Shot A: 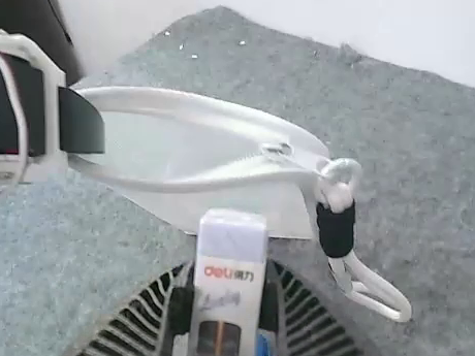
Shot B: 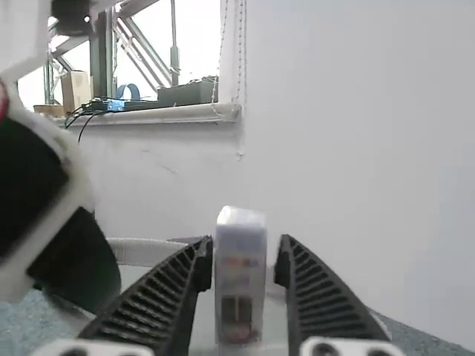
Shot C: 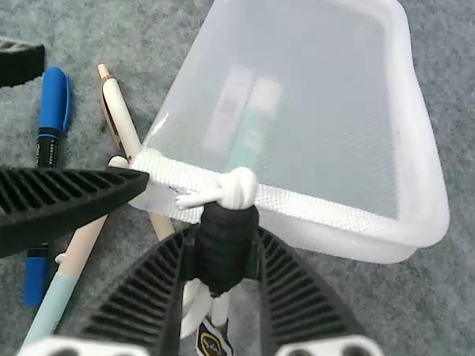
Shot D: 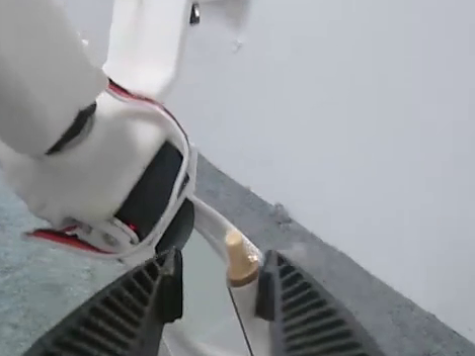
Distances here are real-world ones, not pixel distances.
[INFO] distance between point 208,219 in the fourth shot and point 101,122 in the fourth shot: 0.063 m
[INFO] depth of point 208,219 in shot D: 0.192 m
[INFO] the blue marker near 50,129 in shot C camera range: 0.219 m
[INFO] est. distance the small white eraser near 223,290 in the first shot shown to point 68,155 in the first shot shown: 0.117 m
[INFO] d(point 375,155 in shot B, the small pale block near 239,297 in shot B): 0.341 m
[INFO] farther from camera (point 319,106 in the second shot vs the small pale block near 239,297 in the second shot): point 319,106 in the second shot
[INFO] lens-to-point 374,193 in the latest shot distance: 0.503 m
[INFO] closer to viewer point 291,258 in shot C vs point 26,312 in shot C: point 291,258 in shot C
